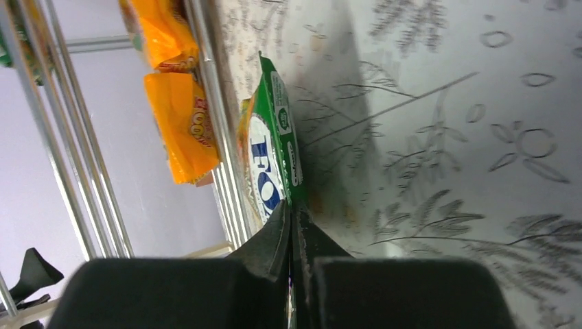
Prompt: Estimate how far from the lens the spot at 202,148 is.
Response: 365 mm or so.

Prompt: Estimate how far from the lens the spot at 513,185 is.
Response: 82 mm or so.

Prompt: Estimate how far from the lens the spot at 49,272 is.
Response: 523 mm or so.

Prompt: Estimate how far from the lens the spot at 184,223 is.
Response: 940 mm or so.

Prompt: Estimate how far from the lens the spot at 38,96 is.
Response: 273 mm or so.

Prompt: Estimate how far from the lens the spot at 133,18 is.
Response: 336 mm or so.

